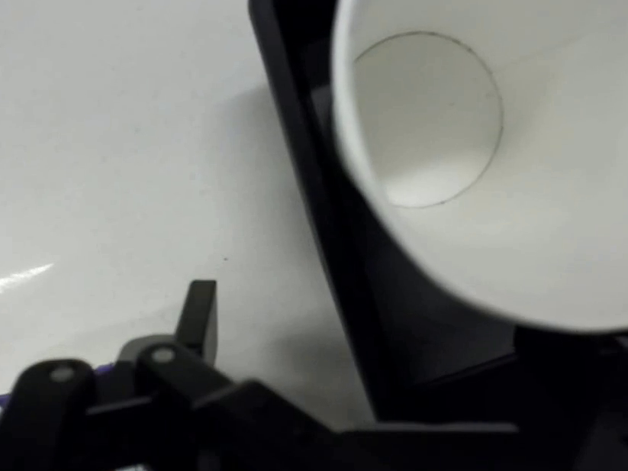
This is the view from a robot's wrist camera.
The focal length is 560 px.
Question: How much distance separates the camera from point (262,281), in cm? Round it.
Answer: Close to 22 cm.

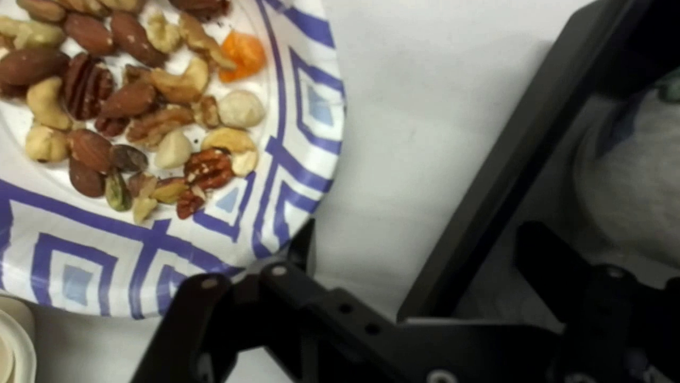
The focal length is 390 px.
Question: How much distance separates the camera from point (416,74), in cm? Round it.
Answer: Close to 15 cm.

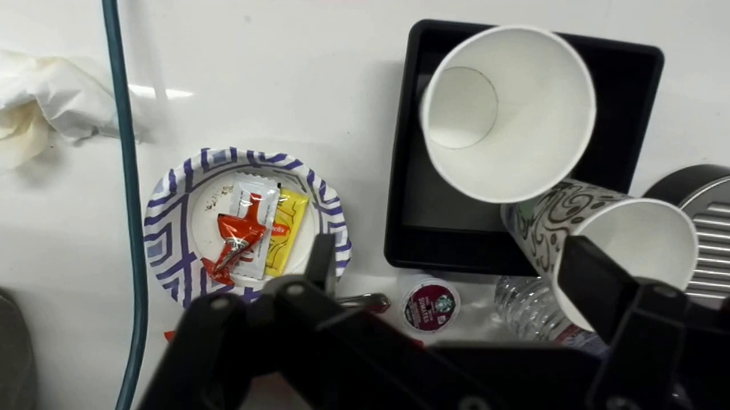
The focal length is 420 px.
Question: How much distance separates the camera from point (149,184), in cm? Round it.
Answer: Close to 33 cm.

